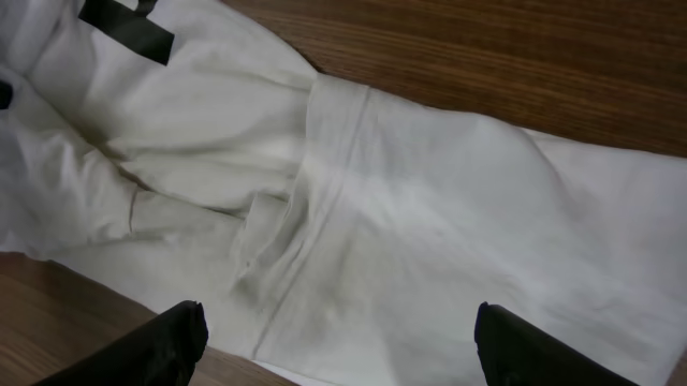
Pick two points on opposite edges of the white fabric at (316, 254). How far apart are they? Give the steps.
True span: about 17.1 cm
Opposite edges: (279, 365), (373, 90)
Apparent span = sqrt((373 - 279)^2 + (365 - 90)^2) = 291 px
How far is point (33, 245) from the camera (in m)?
0.250
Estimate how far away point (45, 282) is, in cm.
25.7
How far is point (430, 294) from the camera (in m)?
0.186
